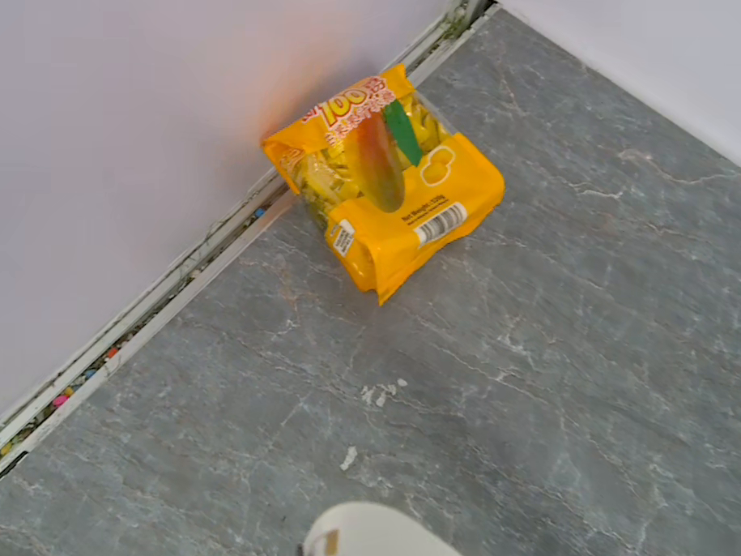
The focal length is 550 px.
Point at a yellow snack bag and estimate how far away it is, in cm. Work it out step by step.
Position in the image: (400, 186)
Edges: (336, 95), (440, 247)
Apparent size = √((440 − 336)² + (247 − 95)²) = 184 px
Actual size ≈ 14.4 cm
Distance from the camera = focal length × actual size ÷ apparent size = 550 × 14.4 ÷ 184 = 43.0 cm
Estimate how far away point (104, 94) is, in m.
0.310
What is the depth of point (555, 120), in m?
0.549
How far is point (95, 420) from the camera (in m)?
0.389
